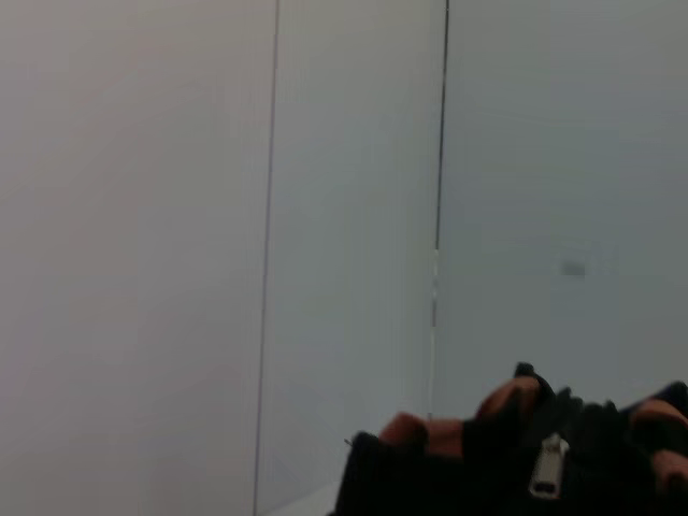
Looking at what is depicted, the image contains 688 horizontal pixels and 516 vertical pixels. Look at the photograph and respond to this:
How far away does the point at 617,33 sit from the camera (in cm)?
87.4

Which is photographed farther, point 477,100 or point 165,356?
point 477,100

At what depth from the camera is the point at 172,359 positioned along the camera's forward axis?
56.7 centimetres

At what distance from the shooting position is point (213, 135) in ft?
1.98

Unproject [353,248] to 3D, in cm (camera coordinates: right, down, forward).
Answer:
(2.0, -1.5, 82.2)

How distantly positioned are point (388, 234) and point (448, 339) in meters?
0.23

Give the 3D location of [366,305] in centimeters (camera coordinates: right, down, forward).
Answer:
(3.8, 5.8, 85.2)

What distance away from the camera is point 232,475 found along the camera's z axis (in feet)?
2.11

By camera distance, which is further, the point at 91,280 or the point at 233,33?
the point at 233,33

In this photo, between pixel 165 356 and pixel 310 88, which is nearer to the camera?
pixel 165 356

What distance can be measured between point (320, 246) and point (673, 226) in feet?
1.49

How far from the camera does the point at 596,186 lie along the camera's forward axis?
2.925ft

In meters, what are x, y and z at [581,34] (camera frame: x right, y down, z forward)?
(0.333, -0.309, 0.902)

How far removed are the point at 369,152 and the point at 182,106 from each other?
0.33m

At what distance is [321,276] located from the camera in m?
0.76

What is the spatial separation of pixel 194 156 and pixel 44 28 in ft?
0.53

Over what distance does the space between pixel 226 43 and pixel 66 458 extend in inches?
15.10

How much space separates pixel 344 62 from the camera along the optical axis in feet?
2.60

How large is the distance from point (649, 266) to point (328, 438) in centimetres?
46.8

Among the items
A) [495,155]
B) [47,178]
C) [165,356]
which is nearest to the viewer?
[47,178]

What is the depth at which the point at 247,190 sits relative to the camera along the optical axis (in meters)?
0.65

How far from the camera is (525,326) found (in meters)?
0.95

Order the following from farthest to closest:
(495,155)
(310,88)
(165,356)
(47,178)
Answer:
(495,155), (310,88), (165,356), (47,178)
